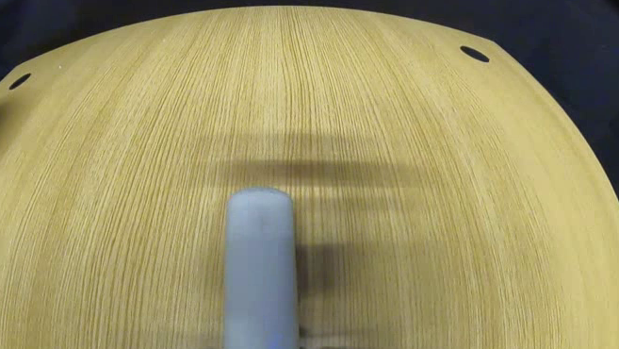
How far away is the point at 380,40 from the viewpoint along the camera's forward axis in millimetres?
438

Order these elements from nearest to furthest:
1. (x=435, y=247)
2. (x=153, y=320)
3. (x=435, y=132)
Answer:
(x=153, y=320)
(x=435, y=247)
(x=435, y=132)

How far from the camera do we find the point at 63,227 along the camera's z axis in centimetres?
19.0

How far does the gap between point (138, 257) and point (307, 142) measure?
175mm

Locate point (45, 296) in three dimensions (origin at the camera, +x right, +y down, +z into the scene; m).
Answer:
(-0.206, 0.095, 0.149)

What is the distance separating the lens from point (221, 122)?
0.904 feet

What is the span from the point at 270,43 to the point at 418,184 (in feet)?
0.976

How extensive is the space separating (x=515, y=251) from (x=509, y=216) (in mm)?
38

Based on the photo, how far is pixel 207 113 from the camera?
0.928 ft

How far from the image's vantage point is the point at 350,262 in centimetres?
19.9

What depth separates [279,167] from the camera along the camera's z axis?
0.244 meters

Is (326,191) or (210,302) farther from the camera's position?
(326,191)

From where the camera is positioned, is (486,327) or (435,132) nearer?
(486,327)

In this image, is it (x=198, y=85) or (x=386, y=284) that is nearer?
(x=386, y=284)

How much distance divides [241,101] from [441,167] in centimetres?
20.5

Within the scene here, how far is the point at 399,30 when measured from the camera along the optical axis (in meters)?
0.484

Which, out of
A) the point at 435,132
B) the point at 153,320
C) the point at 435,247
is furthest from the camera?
the point at 435,132

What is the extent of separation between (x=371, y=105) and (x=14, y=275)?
39.2 centimetres

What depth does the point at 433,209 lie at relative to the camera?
233 mm

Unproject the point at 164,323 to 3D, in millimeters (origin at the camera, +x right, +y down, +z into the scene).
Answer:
(-93, 106, 155)

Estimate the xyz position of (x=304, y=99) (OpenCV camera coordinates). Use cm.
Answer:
(-0.3, -8.8, 30.4)

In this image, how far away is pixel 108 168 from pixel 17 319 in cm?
17.7

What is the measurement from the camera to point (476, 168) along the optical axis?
0.884 feet
